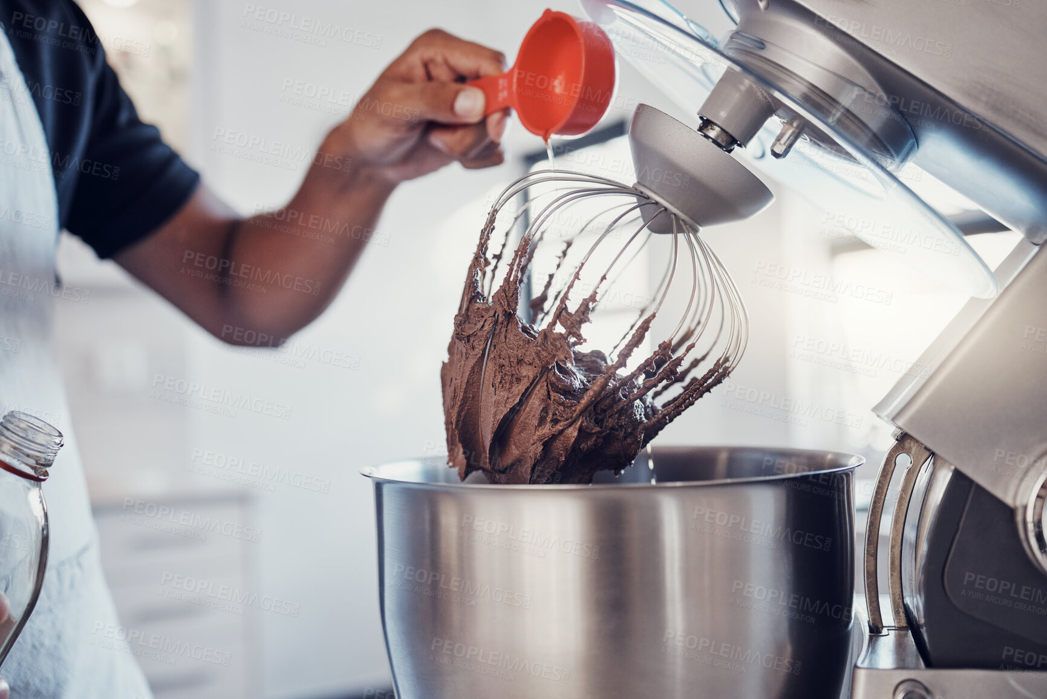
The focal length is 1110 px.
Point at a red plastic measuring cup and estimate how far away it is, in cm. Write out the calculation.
Location: (556, 78)
Opposite edges: (485, 113), (607, 38)
Size in pixels = sqrt((607 - 485)^2 + (113 - 38)^2) = 143 px
True size ≈ 6.8 cm
Depth = focal length * true size / size in pixels = 1110 * 6.8 / 143 = 52.8 cm
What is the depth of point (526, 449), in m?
0.538
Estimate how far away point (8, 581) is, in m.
0.509
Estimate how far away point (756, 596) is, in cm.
42.6
